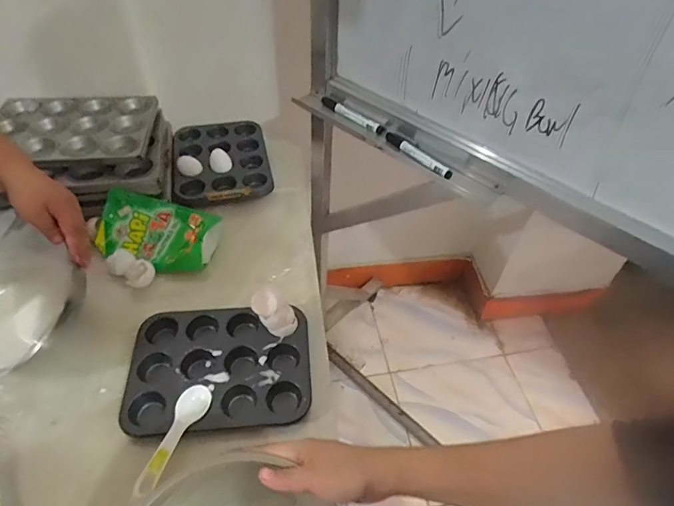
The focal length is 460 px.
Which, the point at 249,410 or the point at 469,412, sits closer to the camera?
the point at 249,410

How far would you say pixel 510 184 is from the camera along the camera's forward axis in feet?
2.250

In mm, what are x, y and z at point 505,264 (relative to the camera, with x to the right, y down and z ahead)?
(528, 36, 1444)

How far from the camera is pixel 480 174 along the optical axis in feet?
2.314

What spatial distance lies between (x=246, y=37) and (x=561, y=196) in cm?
68.2

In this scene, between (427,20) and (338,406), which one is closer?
(427,20)

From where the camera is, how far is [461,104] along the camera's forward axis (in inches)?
27.11

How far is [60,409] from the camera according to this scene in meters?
0.628

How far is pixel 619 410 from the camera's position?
1644 millimetres

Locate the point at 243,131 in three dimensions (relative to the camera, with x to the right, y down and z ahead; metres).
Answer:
(-0.203, -0.264, 1.003)

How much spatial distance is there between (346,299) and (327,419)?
365 mm

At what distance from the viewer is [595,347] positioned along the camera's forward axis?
1.635 metres

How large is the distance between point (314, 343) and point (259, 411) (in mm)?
141

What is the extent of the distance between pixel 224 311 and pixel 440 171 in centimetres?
40.1

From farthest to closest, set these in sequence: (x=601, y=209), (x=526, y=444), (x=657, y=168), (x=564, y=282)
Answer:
(x=564, y=282) → (x=601, y=209) → (x=657, y=168) → (x=526, y=444)

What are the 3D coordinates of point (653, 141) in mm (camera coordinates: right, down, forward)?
(377, -133, 549)

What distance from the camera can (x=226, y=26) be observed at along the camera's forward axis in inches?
37.02

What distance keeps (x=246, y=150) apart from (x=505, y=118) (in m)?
0.534

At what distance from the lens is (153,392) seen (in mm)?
625

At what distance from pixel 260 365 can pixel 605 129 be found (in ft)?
1.797

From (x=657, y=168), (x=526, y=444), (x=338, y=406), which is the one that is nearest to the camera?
(x=526, y=444)

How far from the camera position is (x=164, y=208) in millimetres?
828

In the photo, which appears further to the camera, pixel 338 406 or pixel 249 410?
pixel 338 406
